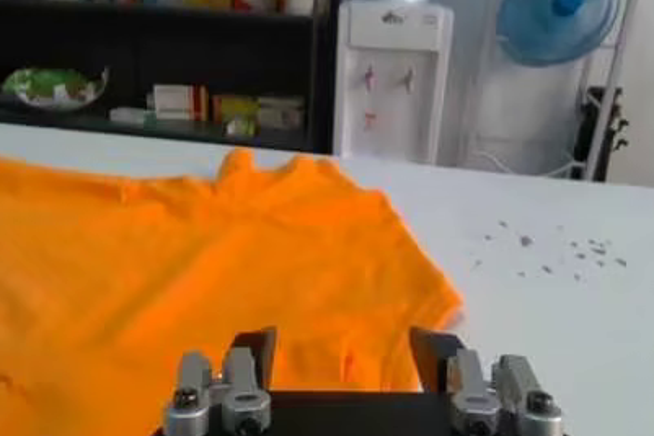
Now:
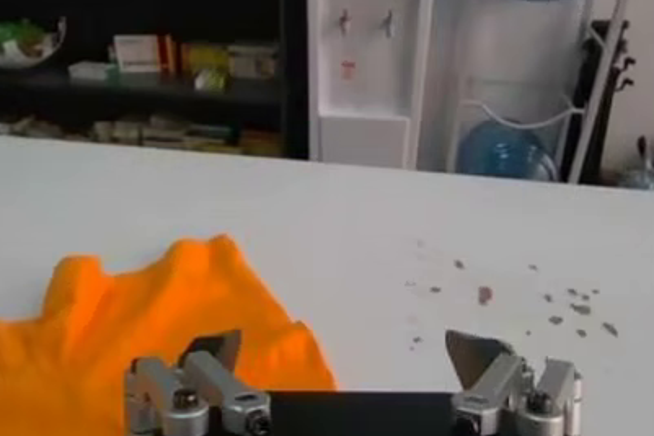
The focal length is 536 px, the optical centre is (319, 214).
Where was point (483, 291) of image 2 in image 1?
[520, 240]
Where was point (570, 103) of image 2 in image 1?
[570, 157]
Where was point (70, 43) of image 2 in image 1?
[112, 90]
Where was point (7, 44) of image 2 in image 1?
[57, 88]
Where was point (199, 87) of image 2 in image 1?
[231, 132]
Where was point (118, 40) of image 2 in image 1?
[157, 88]
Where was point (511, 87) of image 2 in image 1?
[516, 144]
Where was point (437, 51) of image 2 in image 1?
[449, 109]
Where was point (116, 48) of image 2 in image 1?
[154, 96]
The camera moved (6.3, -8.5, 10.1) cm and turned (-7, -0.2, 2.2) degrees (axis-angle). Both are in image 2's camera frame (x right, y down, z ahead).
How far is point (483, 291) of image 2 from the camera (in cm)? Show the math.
Same point in image 1: (520, 240)
Lens distortion: small
Corrected for the turn = (520, 240) rotated by (7, 0.2, -2.2) degrees = (522, 167)
Shift in y = 167 − 291 = -124 px
Pixels from centre = 167 − 214 = -47 px
Depth = (focal length × move down − pixels from centre × move ahead) / shift = (536 × (-8.5) − (-47) × 10.1) / (-124) = (-4556 − (-474.7)) / (-124) = -4081.3 / (-124) = 32.9 cm
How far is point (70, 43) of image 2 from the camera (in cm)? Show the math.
Same point in image 1: (112, 90)
Lens distortion: small
Corrected for the turn = (112, 90) rotated by (7, 0.2, -2.2) degrees = (101, 27)
Shift in x = 101 − 70 = 31 px
Pixels from centre = 101 − 319 = -218 px
Depth = (focal length × move right − pixels from centre × move ahead) / shift = (536 × 6.3 − (-218) × 10.1) / 31 = (3376.8 − (-2201.8)) / 31 = 5578.6 / 31 = 180.0 cm
